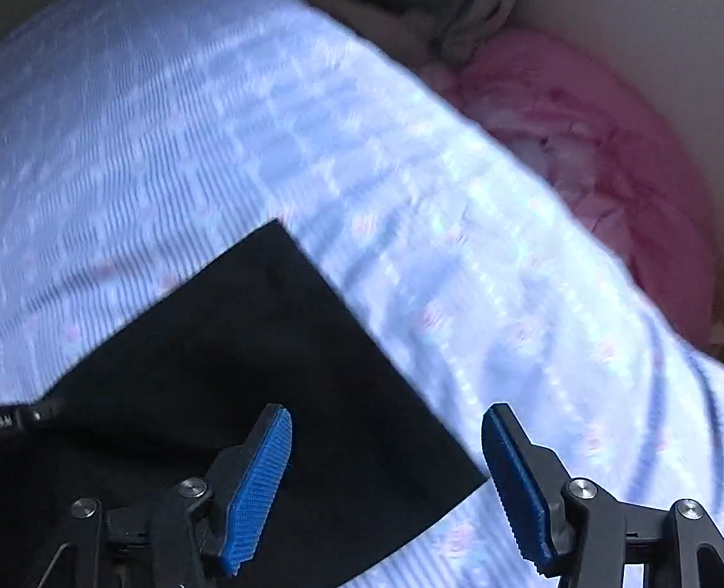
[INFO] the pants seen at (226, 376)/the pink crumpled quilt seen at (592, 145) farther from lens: the pink crumpled quilt
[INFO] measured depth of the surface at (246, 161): 31.9 cm
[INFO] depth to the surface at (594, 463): 18.5 cm
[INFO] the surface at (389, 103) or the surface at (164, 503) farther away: the surface at (389, 103)
